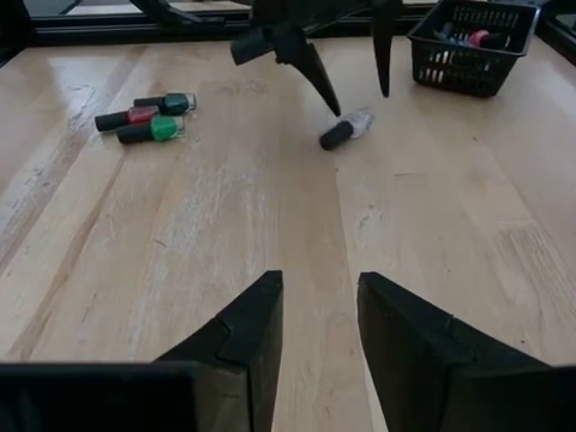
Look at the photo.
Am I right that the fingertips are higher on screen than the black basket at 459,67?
No
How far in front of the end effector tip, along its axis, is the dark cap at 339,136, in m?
0.252 m
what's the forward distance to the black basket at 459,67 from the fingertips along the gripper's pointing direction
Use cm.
32.6 cm
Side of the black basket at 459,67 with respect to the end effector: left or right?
Right
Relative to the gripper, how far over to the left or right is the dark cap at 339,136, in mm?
Right: 39 mm
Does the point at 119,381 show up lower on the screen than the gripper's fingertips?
Yes
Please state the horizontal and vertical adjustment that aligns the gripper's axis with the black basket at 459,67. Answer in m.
Right: 0.169 m, up: 0.061 m
